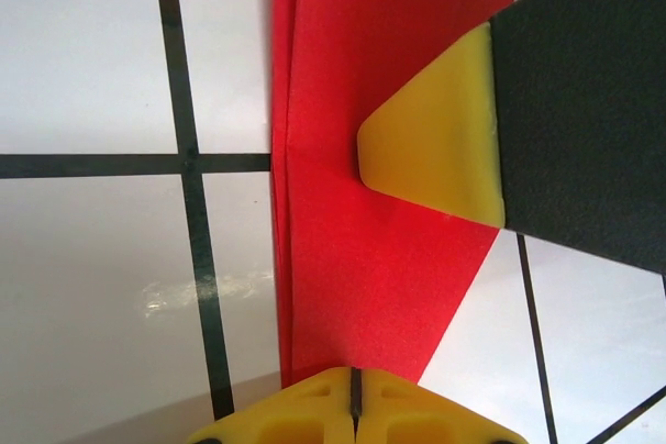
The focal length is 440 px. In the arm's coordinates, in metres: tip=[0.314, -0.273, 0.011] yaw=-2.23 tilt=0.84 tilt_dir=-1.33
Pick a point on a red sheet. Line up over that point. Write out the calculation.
Red sheet: pixel (377, 269)
Spot straight below the gripper: (343, 388)
Offset right in the image: about 0.008 m
Offset up in the image: about 0.027 m
Image right, in the arm's axes = (cos(yaw), sin(yaw)) = (cos(-2.23), sin(-2.23)) = (-0.612, -0.790)
Image up, in the arm's axes = (-sin(yaw), cos(yaw)) = (0.790, -0.612)
Move = offset right * image right + offset up * image up = 0.008 * (-0.612, -0.790) + 0.027 * (0.790, -0.612) = (0.016, -0.023) m
Goal = tip + move = (0.314, -0.273) + (0.016, -0.023) = (0.330, -0.296) m
Distance to move = sqrt(0.016^2 + (-0.023)^2) = 0.028 m
Lined up before the move (within 0.02 m)? 0.028 >= 0.02, so no
